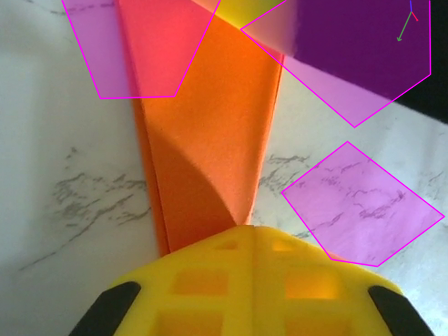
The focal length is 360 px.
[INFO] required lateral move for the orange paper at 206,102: left
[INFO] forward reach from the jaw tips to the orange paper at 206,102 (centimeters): 0.5
